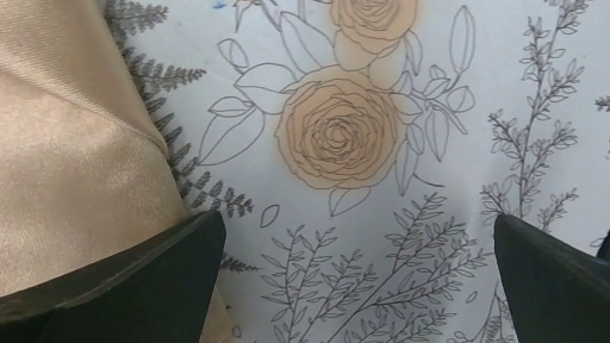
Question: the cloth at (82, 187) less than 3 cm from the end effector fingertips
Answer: no

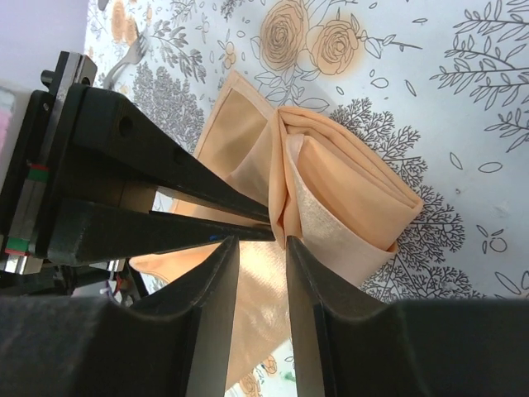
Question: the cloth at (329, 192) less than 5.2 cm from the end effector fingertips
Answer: yes

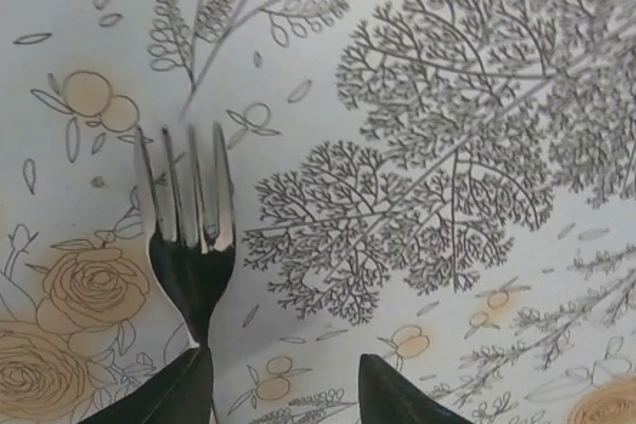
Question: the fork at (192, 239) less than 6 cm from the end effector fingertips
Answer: yes

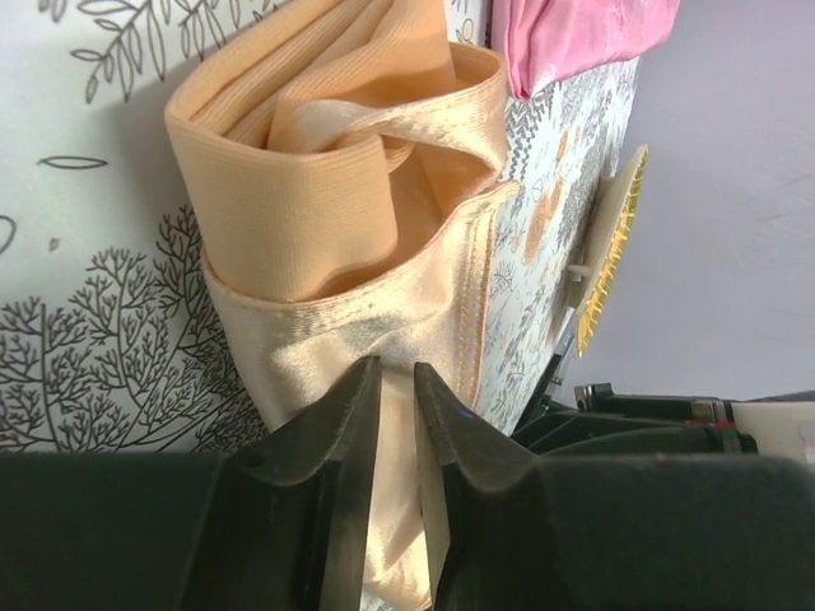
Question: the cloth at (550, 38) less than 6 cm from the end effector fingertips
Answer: no

